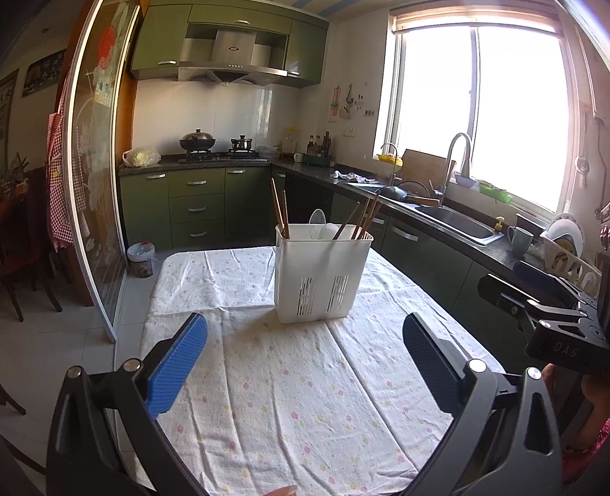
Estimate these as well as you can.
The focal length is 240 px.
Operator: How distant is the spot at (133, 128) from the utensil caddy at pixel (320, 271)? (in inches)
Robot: 92.9
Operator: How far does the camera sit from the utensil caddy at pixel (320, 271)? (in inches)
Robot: 14.1
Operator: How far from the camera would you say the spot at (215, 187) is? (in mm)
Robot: 1791
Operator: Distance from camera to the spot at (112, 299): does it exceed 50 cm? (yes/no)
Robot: Yes.
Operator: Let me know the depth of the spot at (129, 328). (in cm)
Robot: 108.6
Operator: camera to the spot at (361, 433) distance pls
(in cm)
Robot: 22.1
